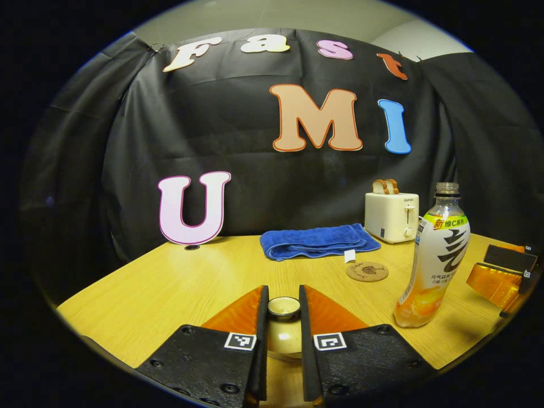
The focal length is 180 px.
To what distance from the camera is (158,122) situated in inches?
23.65

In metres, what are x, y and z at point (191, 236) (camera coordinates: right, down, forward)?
(-0.301, 0.132, 0.617)

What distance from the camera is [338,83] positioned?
22.57 inches

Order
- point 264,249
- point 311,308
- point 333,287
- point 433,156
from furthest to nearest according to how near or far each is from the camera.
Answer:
point 433,156 > point 264,249 > point 333,287 > point 311,308

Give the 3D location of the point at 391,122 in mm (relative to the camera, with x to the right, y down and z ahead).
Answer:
(509, -408, 589)

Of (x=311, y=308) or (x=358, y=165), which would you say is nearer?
(x=311, y=308)

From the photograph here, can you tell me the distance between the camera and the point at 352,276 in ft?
1.000

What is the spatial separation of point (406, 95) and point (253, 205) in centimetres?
96.1

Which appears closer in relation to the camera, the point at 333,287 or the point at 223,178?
the point at 333,287

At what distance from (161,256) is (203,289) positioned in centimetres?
26.1

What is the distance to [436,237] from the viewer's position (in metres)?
0.111

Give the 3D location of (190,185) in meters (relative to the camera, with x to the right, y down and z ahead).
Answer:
(-0.323, -0.086, 0.665)

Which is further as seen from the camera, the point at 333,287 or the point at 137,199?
the point at 137,199

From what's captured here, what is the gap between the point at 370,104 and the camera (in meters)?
0.584

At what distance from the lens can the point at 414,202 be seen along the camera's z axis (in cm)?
40.2

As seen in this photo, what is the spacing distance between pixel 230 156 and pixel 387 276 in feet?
2.095

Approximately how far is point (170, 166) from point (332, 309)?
2.461 feet

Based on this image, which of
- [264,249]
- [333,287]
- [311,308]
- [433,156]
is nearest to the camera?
[311,308]

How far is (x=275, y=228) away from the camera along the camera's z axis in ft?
2.259

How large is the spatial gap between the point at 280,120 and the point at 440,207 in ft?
2.027

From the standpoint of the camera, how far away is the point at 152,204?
627 mm

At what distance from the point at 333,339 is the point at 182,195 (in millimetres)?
719

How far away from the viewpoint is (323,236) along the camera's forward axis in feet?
1.711
